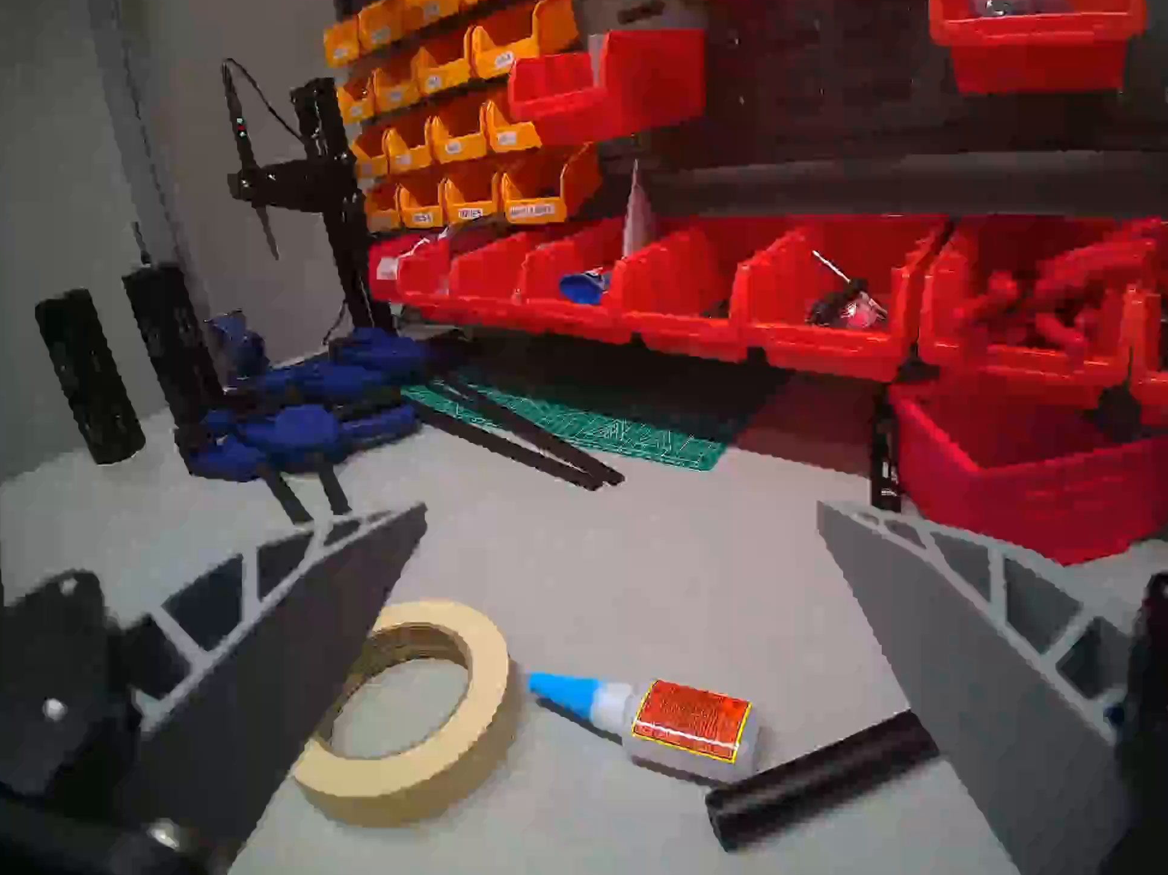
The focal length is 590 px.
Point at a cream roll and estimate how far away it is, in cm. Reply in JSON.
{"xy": [393, 792], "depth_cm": 20.8}
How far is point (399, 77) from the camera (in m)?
0.71
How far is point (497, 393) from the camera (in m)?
0.63
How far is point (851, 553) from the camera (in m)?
0.10
